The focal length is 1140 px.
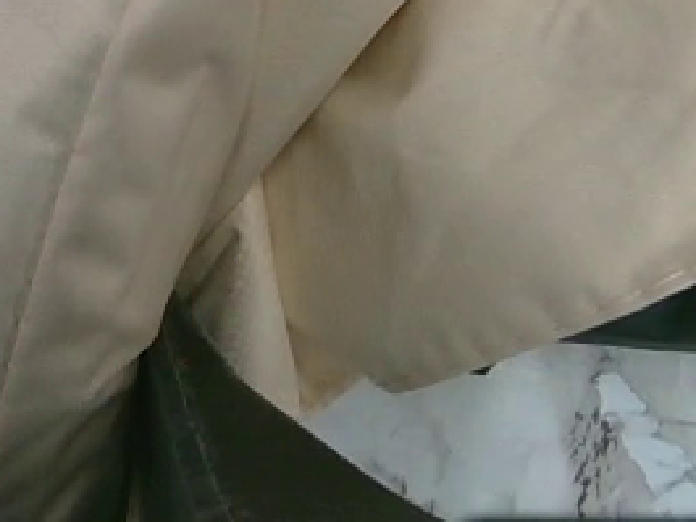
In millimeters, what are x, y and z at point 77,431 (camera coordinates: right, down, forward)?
(-26, 17, 110)

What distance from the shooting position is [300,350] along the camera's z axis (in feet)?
0.46

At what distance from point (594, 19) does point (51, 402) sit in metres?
0.06

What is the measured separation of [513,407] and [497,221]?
0.06 m

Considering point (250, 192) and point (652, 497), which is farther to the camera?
point (652, 497)

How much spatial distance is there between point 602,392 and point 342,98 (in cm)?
7.3

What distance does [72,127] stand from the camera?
93 millimetres

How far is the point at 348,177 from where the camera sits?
0.406 feet

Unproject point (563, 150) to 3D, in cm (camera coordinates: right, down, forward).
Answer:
(1.9, -1.1, 11.4)

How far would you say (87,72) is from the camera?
0.302 ft

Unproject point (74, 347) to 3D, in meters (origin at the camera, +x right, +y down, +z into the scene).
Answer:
(-0.025, 0.008, 0.104)

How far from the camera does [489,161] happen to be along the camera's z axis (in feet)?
0.38

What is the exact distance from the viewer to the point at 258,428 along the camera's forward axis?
99 mm

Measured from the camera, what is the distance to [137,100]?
96 mm

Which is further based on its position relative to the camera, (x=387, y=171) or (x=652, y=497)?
(x=652, y=497)

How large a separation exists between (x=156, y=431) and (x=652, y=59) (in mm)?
57

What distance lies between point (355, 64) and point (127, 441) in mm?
46

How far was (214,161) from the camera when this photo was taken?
4.33 inches

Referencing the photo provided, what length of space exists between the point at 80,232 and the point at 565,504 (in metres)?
0.10

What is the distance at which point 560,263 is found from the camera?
4.47 inches
